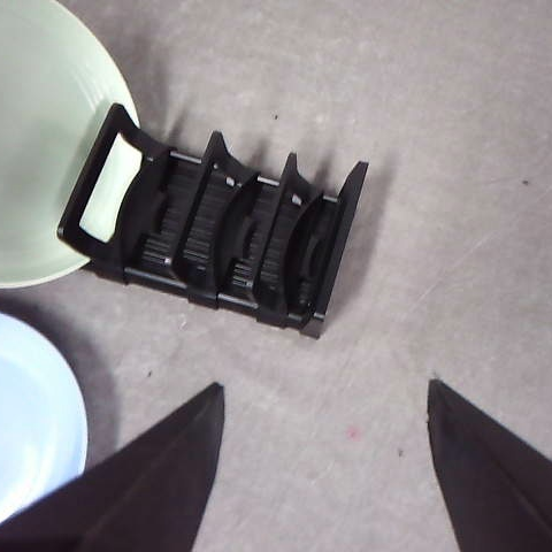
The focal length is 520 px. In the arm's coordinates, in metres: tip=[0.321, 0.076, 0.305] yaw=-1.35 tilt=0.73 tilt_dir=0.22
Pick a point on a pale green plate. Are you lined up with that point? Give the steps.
Pale green plate: pixel (36, 83)
Where the gripper would land, going straight down: (321, 445)
Offset right in the image ≈ -0.207 m
Offset up in the image ≈ 0.241 m
Image right, in the arm's axes = (cos(yaw), sin(yaw)) = (cos(-1.35), sin(-1.35)) = (0.219, -0.976)
Image up, in the arm's axes = (-sin(yaw), cos(yaw)) = (0.976, 0.219)
Move = offset right * image right + offset up * image up = -0.207 * (0.219, -0.976) + 0.241 * (0.976, 0.219) = (0.190, 0.255) m
Target = tip + move = (0.321, 0.076) + (0.190, 0.255) = (0.511, 0.331) m
Length of the move = sqrt(0.190^2 + 0.255^2) = 0.318 m
Lined up (within 0.02 m)? 0.318 >= 0.02, so no
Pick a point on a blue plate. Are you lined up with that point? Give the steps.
Blue plate: pixel (18, 437)
Where the gripper would land, going straight down: (321, 445)
Offset right in the image ≈ -0.212 m
Offset up in the image ≈ 0.002 m
Image right, in the arm's axes = (cos(yaw), sin(yaw)) = (cos(-1.35), sin(-1.35)) = (0.219, -0.976)
Image up, in the arm's axes = (-sin(yaw), cos(yaw)) = (0.976, 0.219)
Move = offset right * image right + offset up * image up = -0.212 * (0.219, -0.976) + 0.002 * (0.976, 0.219) = (-0.044, 0.207) m
Target = tip + move = (0.321, 0.076) + (-0.044, 0.207) = (0.277, 0.283) m
Length of the move = sqrt((-0.044)^2 + 0.207^2) = 0.212 m
Lined up (within 0.02 m)? 0.212 >= 0.02, so no
